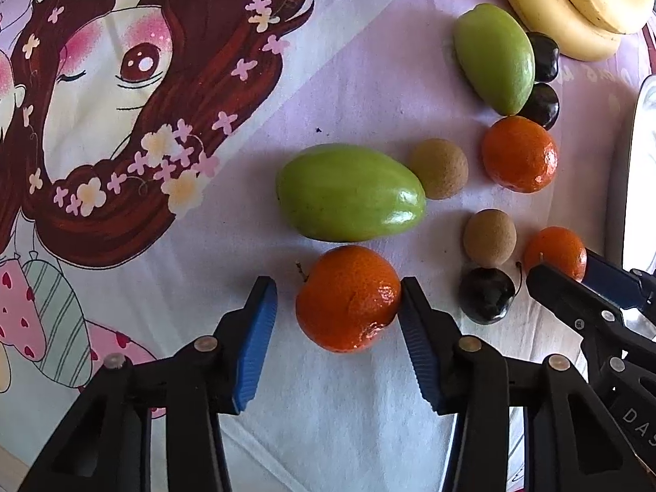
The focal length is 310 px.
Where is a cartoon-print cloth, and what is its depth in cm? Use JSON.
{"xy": [137, 43], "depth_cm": 10.9}
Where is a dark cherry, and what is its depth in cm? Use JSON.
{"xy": [541, 108], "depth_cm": 13.3}
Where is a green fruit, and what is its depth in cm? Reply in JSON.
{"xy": [342, 193], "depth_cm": 10.2}
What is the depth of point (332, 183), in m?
0.102
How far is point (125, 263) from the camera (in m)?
0.114
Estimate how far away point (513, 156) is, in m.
0.118
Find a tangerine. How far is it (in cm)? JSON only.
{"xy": [348, 299], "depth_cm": 10.1}
